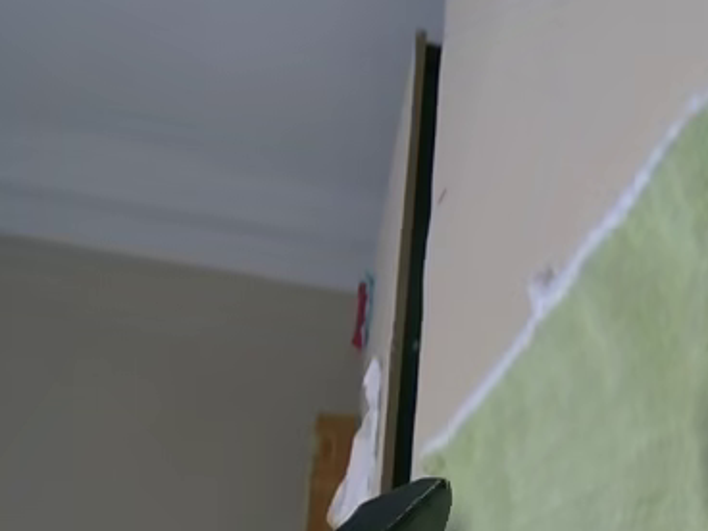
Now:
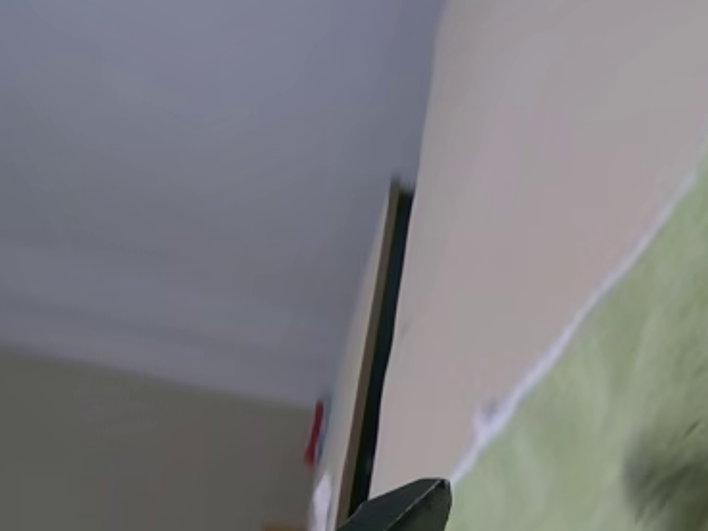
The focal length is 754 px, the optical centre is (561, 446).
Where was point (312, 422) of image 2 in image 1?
[356, 305]
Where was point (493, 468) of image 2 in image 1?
[553, 343]
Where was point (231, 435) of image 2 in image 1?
[278, 324]
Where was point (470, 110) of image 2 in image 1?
out of view
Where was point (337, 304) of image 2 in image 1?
[372, 181]
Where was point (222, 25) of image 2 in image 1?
out of view
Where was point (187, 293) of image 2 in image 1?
[218, 177]
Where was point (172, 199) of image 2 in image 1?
[191, 75]
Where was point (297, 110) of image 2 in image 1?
out of view
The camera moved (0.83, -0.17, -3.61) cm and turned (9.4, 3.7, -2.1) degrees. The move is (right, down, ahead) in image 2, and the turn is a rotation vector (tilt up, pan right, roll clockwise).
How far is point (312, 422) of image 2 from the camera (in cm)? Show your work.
Same point in image 1: (356, 305)
Lens distortion: small
Without the rotation = (356, 305) rotated by (-9.4, -3.7, 2.1) degrees = (310, 421)
Shift in x = 310 - 312 = -2 px, too small to triangulate
Depth by eye: about 254.1 cm
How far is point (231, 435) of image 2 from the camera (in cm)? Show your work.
Same point in image 1: (278, 324)
Lens distortion: small
Without the rotation = (278, 324) rotated by (-9.4, -3.7, 2.1) degrees = (228, 436)
Shift in x = 228 - 231 = -3 px, too small to triangulate
Depth by eye: about 241.5 cm
